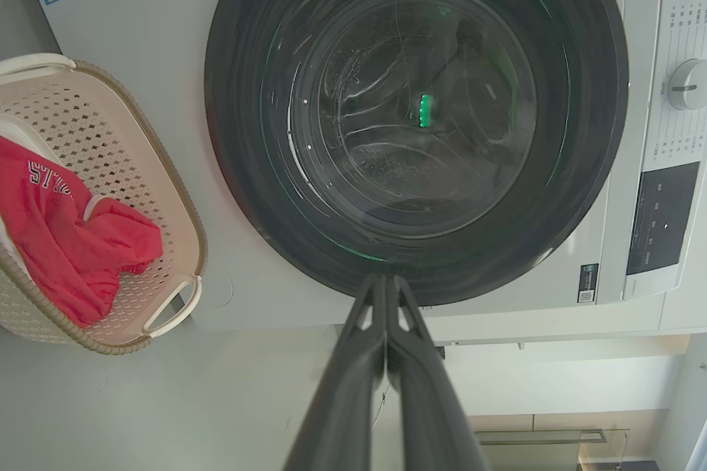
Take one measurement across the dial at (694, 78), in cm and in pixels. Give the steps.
Real size ≈ 4.9 cm
Edge pixels: (694, 58), (694, 110)
Size in pixels = 110 − 58 = 52 px
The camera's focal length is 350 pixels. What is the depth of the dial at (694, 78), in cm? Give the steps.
Distance = focal length × real size / size in pixels = 350 × 4.9 / 52 = 33.0 cm
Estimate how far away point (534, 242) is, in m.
0.395
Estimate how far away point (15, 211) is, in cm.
25.4
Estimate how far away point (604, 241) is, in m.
0.422
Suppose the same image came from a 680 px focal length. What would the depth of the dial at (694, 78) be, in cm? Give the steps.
Distance = focal length × real size / size in pixels = 680 × 4.9 / 52 = 64.1 cm
